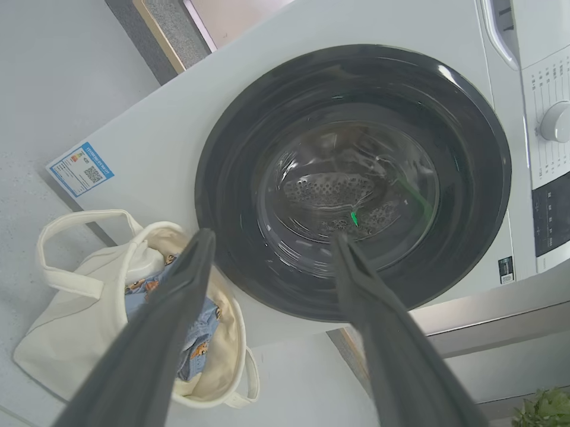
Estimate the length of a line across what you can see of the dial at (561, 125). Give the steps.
Actual span ≈ 5.7 cm
Edge pixels: (559, 142), (566, 101)
Span in pixels = sqrt((566 - 559)^2 + (142 - 101)^2) = 42 px
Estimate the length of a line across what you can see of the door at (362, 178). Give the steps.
Actual span ≈ 48.6 cm
Edge pixels: (196, 210), (508, 152)
Span in pixels = sqrt((508 - 196)^2 + (210 - 152)^2) = 317 px
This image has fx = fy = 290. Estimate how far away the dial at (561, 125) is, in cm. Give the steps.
Distance from the camera = focal length * actual span / span in pixels = 290 * 5.7 / 42 = 39.4 cm
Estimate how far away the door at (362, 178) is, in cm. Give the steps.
Distance from the camera = focal length * actual span / span in pixels = 290 * 48.6 / 317 = 44.5 cm
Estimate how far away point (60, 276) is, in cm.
35.7
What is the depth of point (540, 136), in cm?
41.9
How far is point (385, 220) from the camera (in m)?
0.555
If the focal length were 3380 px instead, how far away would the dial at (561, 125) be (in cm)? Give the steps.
Distance from the camera = focal length * actual span / span in pixels = 3380 * 5.7 / 42 = 458.7 cm
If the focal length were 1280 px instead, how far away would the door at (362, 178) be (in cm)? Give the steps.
Distance from the camera = focal length * actual span / span in pixels = 1280 * 48.6 / 317 = 196.2 cm
